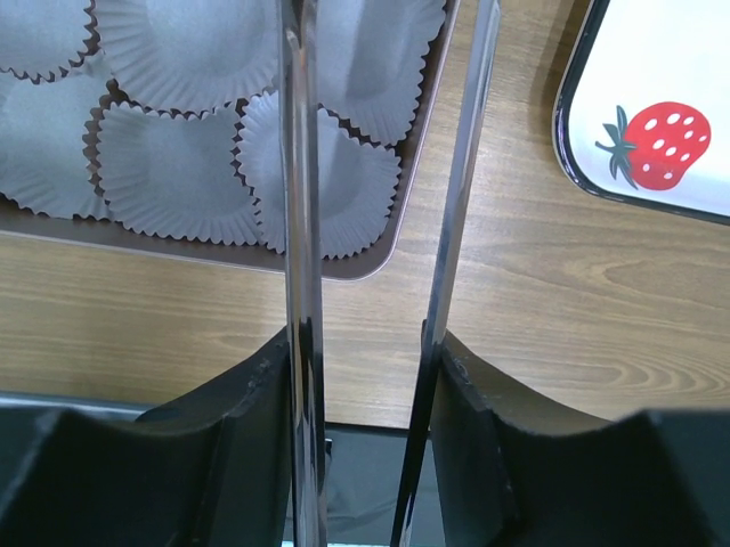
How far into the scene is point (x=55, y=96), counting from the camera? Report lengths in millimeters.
Around 168 millimeters.
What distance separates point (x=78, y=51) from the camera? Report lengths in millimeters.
Around 162 millimeters.
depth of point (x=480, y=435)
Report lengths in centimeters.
Around 7.7 centimeters.
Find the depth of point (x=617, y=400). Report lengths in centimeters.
Around 32.4 centimeters.
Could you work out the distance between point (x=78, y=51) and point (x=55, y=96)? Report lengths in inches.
Around 0.8 inches.
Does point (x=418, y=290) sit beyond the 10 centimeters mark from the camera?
Yes.
